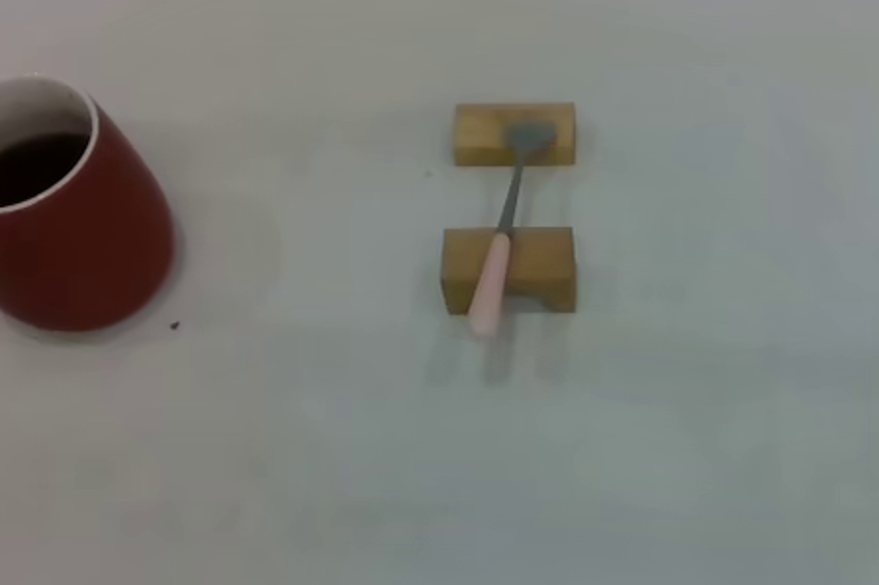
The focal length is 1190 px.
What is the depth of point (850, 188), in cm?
59.2
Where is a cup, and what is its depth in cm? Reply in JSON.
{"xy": [65, 216], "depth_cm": 49.8}
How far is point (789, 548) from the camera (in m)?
0.504
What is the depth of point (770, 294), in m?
0.565
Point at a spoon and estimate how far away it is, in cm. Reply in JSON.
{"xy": [498, 235], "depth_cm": 54.7}
